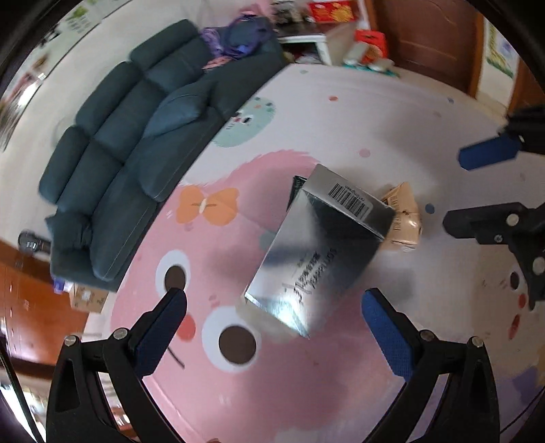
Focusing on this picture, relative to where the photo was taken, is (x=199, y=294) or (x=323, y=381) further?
(x=199, y=294)

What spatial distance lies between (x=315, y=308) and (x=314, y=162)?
0.147m

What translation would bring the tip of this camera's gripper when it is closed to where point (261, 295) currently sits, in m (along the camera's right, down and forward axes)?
(-0.007, 0.010, 0.010)

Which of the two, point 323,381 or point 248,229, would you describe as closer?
point 323,381

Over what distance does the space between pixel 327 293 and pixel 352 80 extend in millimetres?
303

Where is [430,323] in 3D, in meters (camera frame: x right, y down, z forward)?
(0.123, 0.072, 0.116)

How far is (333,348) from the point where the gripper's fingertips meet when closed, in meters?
0.075

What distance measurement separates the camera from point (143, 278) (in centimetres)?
24.8

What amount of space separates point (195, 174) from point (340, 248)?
23.5 centimetres

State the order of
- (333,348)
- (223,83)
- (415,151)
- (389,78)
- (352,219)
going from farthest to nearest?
(223,83) > (389,78) > (415,151) > (333,348) > (352,219)

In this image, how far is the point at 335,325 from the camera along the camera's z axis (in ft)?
0.481

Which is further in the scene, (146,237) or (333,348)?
(146,237)

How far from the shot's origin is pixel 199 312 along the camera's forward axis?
0.196 m

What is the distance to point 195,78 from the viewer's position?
112.8 centimetres

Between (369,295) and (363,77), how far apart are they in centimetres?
31.4

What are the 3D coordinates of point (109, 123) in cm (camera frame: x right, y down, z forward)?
(-108.4, -72.0, 94.7)

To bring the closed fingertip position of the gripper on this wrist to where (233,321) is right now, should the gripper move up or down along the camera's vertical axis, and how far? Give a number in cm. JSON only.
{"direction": "down", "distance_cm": 4.9}

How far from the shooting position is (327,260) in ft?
0.396

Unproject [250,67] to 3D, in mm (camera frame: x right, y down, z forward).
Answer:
(-126, -956, 956)

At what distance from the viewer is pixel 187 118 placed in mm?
828

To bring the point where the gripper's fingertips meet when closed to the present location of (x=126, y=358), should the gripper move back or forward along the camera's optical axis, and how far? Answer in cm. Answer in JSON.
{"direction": "back", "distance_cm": 8.2}

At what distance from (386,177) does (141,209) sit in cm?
105.2

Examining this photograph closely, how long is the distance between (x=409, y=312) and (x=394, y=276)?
32 millimetres

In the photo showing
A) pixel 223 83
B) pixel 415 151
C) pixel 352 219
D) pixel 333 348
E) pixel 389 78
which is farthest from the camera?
pixel 223 83

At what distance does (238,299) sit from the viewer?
0.186 metres

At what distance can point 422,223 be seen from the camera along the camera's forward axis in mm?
146

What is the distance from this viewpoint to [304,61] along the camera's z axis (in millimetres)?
1143
